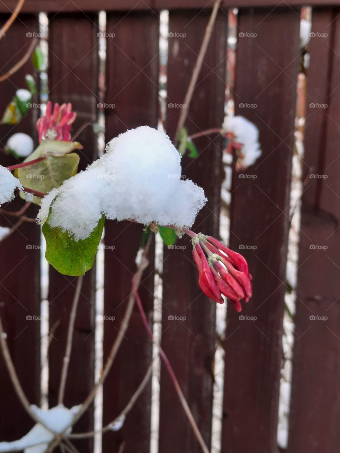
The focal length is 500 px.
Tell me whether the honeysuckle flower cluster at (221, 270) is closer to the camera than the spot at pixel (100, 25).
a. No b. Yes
b
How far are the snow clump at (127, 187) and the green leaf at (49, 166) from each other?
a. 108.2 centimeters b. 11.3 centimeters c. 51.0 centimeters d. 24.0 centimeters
b
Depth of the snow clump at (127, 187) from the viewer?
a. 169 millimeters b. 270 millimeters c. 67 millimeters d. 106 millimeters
b
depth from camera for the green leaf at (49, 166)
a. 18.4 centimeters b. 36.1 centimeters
b
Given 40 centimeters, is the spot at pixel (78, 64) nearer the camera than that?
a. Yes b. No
b
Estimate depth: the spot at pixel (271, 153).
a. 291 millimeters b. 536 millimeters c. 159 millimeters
b
